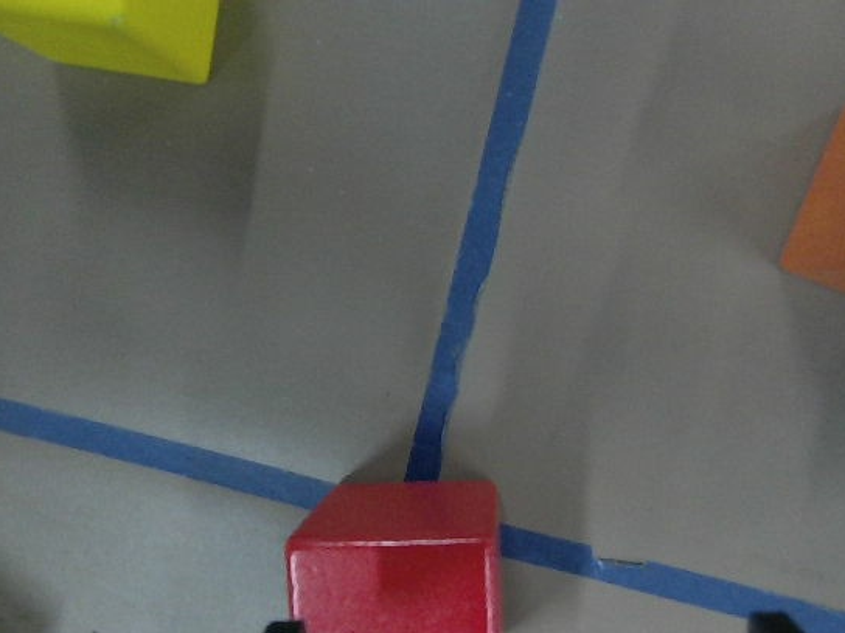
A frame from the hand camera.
Given the gripper's current pointing direction, how far ahead of the fingertips is the red block located at x=396, y=622 (m)? Return JSON.
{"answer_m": 0.009}
Checking alignment with the red block located at x=396, y=622: does the arm go left or right? Return JSON.
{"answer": "left"}
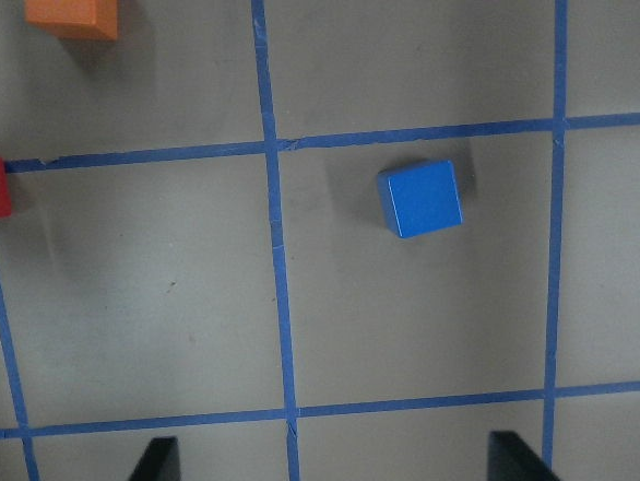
Given the gripper's current pointing direction, how far ahead of the fingertips is the blue block located at x=418, y=199 (m)? Return JSON.
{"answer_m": 0.227}
Checking alignment with the blue block located at x=418, y=199: does the arm go left or right? Return JSON.
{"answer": "right"}
